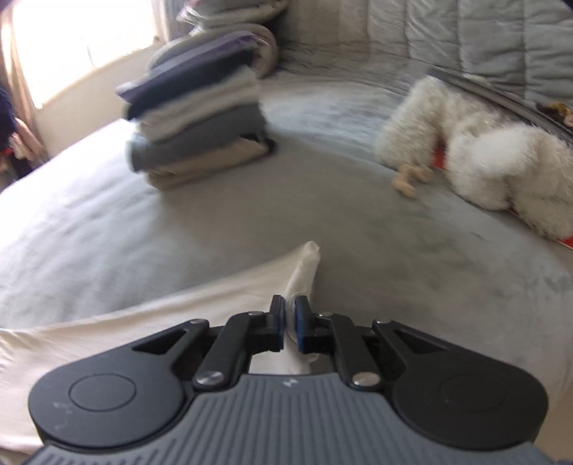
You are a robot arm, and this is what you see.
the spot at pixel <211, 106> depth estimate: 314 millimetres.
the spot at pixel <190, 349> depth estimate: 71 millimetres.
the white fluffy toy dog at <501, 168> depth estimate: 169 millimetres.
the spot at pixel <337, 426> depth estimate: 42 millimetres.
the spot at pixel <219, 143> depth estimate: 342 millimetres.
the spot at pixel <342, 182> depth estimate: 295 millimetres.
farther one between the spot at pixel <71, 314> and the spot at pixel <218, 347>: The spot at pixel <71, 314>.
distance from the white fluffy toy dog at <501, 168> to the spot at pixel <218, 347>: 244 millimetres.
